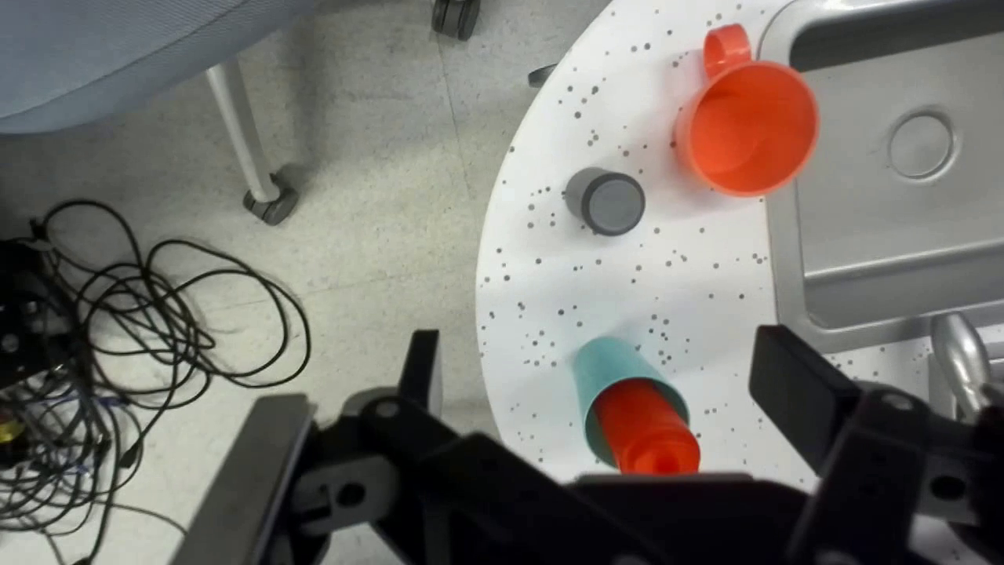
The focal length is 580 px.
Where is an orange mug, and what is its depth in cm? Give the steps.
Location: (747, 122)
Edge pixels: (695, 96), (816, 139)
Size in pixels = √((816 - 695)² + (139 - 96)²) = 128 px
Real size ≈ 6.0 cm
Depth = focal length · real size / size in pixels = 580 · 6.0 / 128 = 27.2 cm
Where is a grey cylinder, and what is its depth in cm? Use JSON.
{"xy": [605, 195], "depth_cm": 23.9}
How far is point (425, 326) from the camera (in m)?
0.896
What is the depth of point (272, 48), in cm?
80.3
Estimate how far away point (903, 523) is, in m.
0.077
